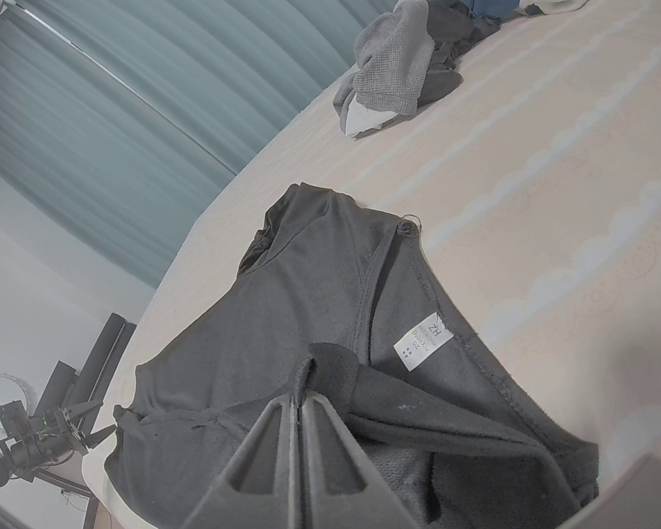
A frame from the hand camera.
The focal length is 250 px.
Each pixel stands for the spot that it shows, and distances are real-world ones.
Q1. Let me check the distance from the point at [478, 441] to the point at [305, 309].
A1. 16.4 centimeters.

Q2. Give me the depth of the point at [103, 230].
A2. 166.4 centimeters.

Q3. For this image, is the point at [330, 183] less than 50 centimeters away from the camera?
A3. Yes.

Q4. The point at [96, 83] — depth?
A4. 95.9 centimeters.

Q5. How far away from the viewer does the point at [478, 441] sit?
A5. 8.0 centimeters.

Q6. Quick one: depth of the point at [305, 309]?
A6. 22.0 centimeters.

